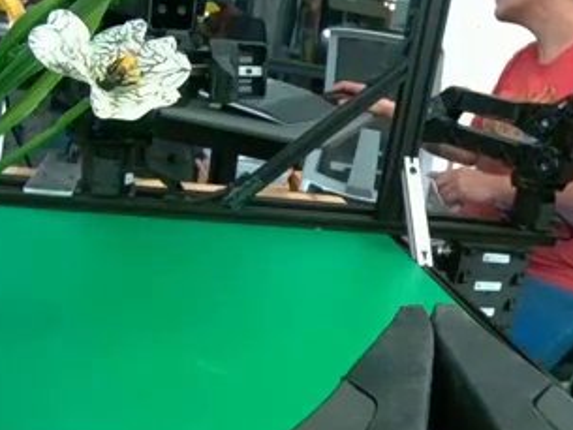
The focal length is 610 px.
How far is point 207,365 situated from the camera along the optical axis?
45.8 centimetres

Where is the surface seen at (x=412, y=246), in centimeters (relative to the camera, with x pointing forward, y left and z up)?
(74.8, -15.8, -4.0)

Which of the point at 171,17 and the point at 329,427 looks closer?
the point at 329,427

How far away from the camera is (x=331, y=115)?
0.778 meters

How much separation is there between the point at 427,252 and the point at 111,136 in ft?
1.296

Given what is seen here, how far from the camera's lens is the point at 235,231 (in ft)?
2.434

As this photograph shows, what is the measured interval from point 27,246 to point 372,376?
59.4cm

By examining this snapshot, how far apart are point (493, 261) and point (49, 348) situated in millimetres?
644

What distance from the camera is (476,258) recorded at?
87.7 centimetres

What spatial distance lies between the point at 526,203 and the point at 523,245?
0.066 meters

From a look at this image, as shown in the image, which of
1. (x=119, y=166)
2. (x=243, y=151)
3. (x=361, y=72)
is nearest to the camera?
(x=119, y=166)

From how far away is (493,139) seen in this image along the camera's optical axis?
2.719ft

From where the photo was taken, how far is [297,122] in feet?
3.812

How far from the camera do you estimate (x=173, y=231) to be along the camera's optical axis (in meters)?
0.711

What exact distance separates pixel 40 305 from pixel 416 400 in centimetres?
48.9

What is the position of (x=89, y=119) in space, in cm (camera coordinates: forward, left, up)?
(72.0, 21.8, 10.7)

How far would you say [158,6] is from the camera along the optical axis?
577 mm

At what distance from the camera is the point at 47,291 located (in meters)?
0.532

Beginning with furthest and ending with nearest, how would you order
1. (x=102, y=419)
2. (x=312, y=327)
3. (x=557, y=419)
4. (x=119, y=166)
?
(x=119, y=166) > (x=312, y=327) > (x=102, y=419) > (x=557, y=419)

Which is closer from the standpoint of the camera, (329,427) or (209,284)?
(329,427)

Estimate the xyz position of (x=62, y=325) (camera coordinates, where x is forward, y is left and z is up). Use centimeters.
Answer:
(48.2, 16.6, -8.4)

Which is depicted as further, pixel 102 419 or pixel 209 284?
pixel 209 284

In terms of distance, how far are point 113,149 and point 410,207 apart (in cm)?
36.2
